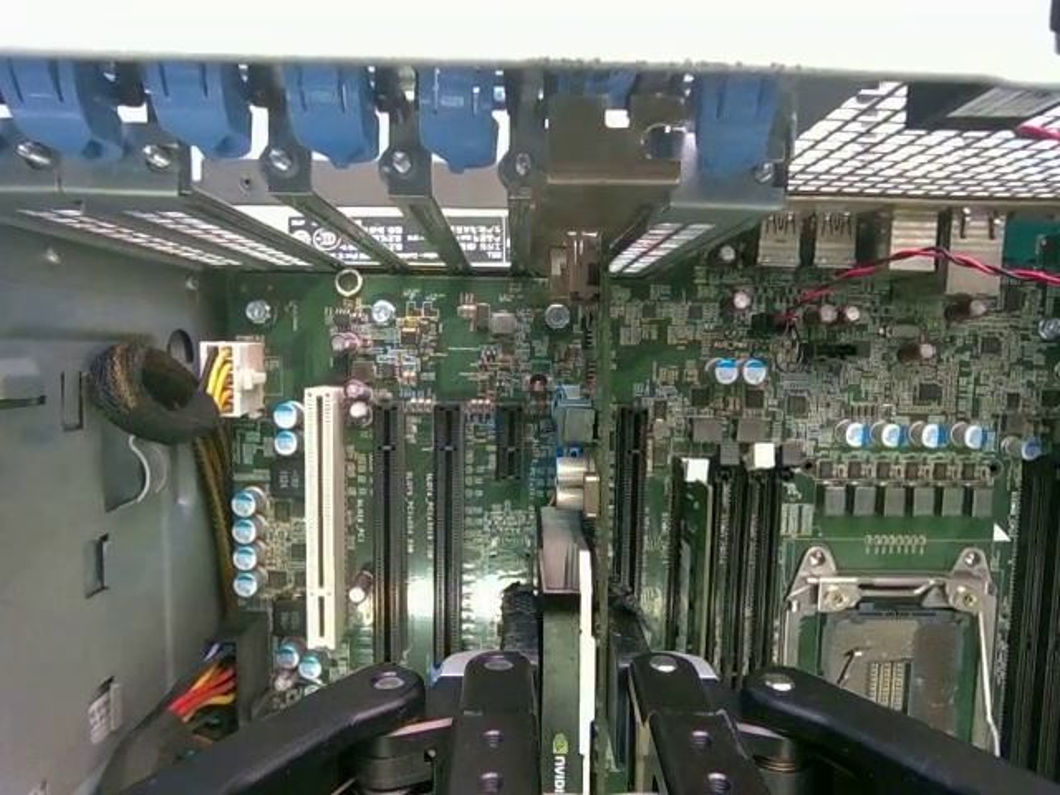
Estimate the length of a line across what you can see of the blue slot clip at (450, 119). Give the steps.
Real size: about 1.1 cm
Opposite edges: (420, 121), (493, 118)
Apparent size = sqrt((493 - 420)^2 + (121 - 118)^2) = 73 px
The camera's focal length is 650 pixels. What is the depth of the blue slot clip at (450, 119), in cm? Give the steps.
Depth = focal length * real size / apparent size = 650 * 1.1 / 73 = 9.8 cm
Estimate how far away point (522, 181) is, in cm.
11.0
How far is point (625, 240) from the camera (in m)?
0.154
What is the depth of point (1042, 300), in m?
0.222
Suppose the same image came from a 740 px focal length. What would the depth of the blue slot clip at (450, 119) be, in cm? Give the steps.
Depth = focal length * real size / apparent size = 740 * 1.1 / 73 = 11.2 cm
